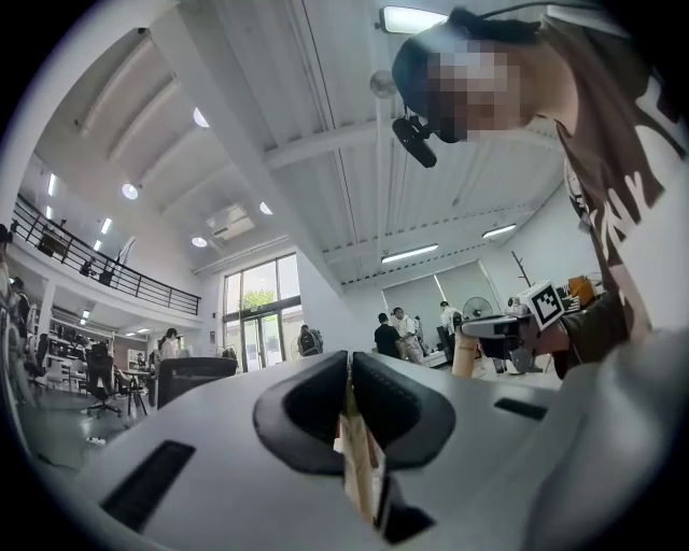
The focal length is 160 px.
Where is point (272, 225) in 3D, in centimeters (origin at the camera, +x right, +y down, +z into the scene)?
(-268.8, -179.9, 552.7)

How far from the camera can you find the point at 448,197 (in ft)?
7.368

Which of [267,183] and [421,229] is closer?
[267,183]

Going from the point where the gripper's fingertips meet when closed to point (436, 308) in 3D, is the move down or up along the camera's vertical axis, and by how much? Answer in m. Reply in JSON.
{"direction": "down", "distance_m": 0.939}

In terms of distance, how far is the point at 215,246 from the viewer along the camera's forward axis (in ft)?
16.898

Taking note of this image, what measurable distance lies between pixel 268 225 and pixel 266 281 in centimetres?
208.1

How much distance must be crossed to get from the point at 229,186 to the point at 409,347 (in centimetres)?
676.6

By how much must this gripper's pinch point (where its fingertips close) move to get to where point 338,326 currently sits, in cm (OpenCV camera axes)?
(-22.4, 141.5, 431.8)

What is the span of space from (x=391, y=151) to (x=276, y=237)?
4.913 meters

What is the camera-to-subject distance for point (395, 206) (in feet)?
7.413

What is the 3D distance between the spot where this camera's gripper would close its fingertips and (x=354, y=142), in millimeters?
1571

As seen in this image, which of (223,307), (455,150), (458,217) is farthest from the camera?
(223,307)

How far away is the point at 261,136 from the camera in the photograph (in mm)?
1043

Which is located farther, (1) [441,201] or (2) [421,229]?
(2) [421,229]

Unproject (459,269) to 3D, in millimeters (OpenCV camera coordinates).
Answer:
(3619, -155, 4606)

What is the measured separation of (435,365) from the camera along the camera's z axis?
350.1 centimetres

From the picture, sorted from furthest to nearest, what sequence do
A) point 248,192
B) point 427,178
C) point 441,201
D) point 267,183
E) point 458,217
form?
point 248,192 > point 458,217 > point 441,201 > point 427,178 > point 267,183

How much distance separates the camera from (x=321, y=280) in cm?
501.8

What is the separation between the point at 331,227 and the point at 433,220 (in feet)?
6.302

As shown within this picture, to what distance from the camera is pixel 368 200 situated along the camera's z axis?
6.793 feet

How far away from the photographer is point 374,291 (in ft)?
15.348

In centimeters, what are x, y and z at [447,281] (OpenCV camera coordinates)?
(311.9, 21.7, 454.9)

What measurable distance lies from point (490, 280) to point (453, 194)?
3870mm

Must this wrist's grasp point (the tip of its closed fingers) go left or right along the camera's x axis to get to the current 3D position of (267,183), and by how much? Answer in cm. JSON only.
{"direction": "left", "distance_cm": 71.3}

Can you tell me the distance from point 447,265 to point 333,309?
3.779 meters

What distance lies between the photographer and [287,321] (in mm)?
5061
